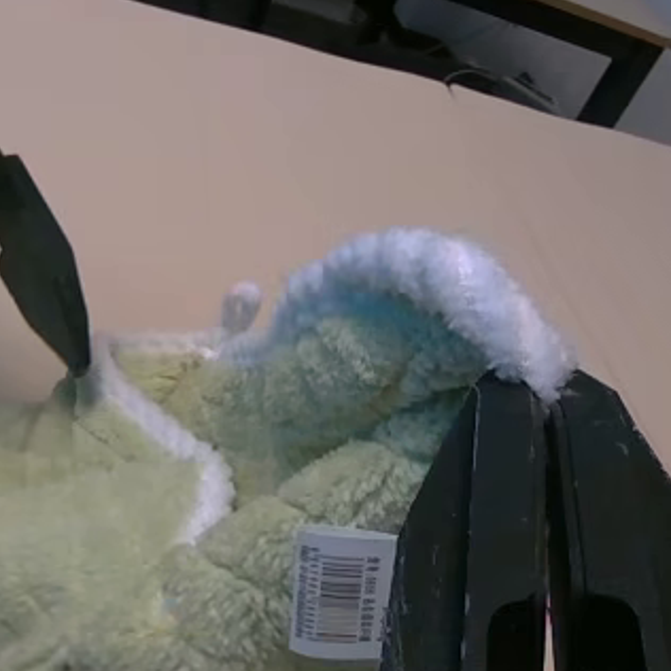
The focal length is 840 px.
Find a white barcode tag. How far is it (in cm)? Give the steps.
Location: (342, 565)
Endpoints: (333, 659), (347, 529)
Size in pixels = √((347 - 333)² + (659 - 529)²) = 131 px
Actual size ≈ 2.2 cm
Distance from the camera = focal length · actual size / size in pixels = 840 · 2.2 / 131 = 14.1 cm
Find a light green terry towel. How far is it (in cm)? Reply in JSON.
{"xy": [37, 597], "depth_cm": 18.6}
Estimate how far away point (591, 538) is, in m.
0.089
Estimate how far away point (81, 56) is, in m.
0.545
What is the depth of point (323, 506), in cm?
14.6
